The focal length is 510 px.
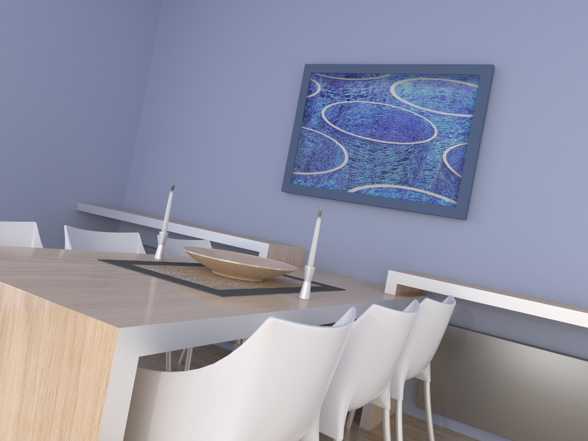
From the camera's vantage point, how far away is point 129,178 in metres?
4.40

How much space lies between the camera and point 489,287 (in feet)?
9.36

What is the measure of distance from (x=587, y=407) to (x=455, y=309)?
2.58 feet

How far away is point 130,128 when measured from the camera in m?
4.33

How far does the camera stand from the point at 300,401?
45.4 inches

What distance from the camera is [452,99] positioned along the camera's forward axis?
9.88ft

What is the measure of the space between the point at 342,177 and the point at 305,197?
1.10ft

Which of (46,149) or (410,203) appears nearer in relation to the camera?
(410,203)

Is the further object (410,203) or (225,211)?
(225,211)

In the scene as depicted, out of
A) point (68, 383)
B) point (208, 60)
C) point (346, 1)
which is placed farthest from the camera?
point (208, 60)

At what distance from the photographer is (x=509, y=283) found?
282cm

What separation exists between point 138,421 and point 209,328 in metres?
0.26

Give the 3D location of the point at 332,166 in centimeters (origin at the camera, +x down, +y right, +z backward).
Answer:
(-36, 26, -336)

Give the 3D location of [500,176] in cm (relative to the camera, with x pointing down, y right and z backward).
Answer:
(-25, 118, -290)

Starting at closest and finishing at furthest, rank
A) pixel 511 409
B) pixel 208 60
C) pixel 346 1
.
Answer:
pixel 511 409 → pixel 346 1 → pixel 208 60

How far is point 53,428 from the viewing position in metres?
1.08

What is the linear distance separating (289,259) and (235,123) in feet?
3.99

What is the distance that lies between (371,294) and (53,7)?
3.00m

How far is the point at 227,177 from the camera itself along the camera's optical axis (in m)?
3.87

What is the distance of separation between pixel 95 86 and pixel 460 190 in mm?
2853

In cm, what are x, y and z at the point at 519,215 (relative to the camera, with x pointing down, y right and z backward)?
(-3, 125, -283)

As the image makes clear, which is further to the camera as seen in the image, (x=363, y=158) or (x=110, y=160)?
(x=110, y=160)

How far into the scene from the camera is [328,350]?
1171 millimetres
